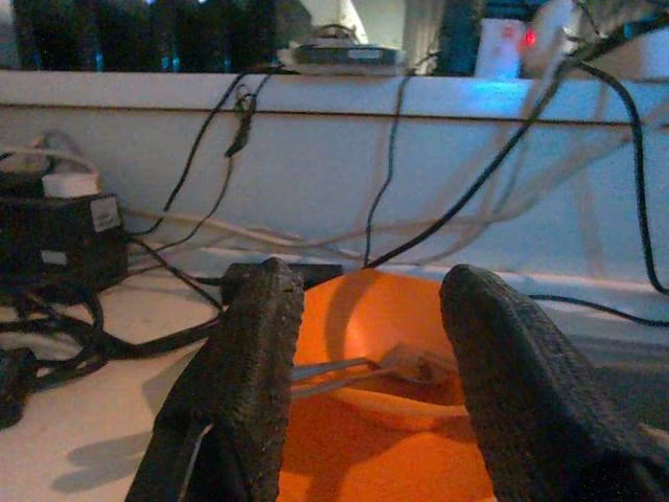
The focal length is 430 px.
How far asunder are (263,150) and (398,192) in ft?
0.498

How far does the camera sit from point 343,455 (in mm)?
251

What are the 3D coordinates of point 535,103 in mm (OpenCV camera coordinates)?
(182, -137, 382)

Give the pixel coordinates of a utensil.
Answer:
[316, 369]

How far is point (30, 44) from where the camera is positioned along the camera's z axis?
0.506m

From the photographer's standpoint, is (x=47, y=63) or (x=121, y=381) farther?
(x=47, y=63)

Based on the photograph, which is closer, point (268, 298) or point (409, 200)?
point (268, 298)

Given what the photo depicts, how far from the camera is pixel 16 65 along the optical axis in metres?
0.512

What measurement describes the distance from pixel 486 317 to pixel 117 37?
0.576m

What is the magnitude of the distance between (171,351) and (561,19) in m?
0.455

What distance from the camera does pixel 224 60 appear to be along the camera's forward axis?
18.84 inches

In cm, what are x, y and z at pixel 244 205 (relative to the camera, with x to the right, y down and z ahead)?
(-10.6, -5.4, 47.9)

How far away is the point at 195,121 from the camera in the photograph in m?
0.463

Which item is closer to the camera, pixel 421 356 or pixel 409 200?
pixel 421 356

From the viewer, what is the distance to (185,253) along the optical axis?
1.653ft

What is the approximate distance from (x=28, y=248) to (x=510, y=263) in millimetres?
494

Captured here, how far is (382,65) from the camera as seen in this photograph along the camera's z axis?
1.217ft

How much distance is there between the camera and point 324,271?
0.460 m
